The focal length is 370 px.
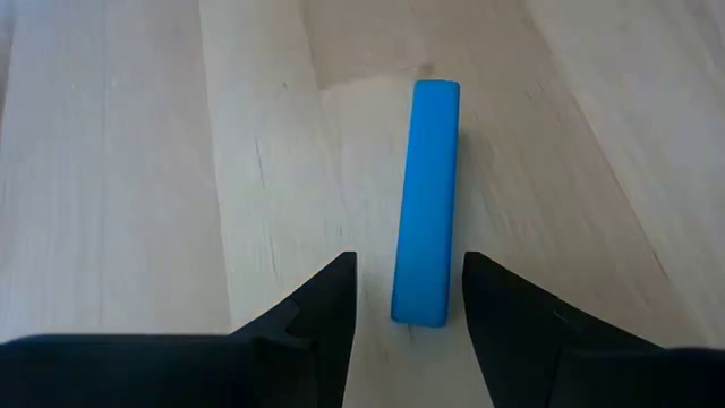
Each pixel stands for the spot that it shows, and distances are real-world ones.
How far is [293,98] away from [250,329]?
10.9 centimetres

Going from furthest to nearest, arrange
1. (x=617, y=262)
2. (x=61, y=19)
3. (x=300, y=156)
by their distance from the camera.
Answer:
(x=61, y=19) → (x=300, y=156) → (x=617, y=262)

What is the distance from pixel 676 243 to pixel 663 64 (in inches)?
2.79

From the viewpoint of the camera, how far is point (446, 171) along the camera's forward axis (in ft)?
0.347

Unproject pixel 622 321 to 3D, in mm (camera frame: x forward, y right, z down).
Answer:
(111, 79, 35)

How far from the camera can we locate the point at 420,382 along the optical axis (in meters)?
0.111

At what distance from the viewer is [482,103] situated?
0.459ft

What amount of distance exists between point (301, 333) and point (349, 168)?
8.4 cm

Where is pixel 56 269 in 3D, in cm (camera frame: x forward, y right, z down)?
(13.4, -11.5, 2.3)

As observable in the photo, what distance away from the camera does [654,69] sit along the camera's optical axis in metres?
0.138

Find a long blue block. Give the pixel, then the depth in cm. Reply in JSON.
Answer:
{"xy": [427, 198], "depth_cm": 10.4}

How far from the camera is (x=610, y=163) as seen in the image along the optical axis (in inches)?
5.02

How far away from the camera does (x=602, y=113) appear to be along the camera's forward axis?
13.4 centimetres

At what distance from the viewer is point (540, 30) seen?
14.9 centimetres

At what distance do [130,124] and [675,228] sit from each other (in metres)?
0.207

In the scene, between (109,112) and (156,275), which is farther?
(109,112)

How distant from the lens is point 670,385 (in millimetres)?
39

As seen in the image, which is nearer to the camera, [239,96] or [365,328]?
[365,328]
